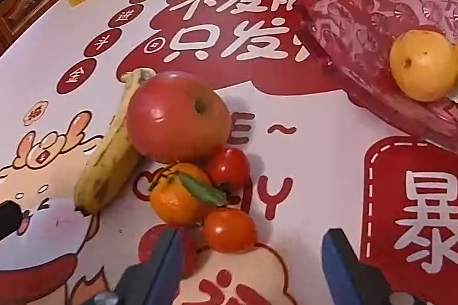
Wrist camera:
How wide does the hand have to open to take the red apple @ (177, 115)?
Maybe 7.1 cm.
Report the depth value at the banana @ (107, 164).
The depth is 21.7 cm.
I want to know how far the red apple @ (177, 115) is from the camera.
Estimated at 19.7 cm.
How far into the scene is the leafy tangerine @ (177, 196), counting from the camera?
Its depth is about 18.9 cm.
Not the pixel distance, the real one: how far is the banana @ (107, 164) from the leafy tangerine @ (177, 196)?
Around 6.7 cm.
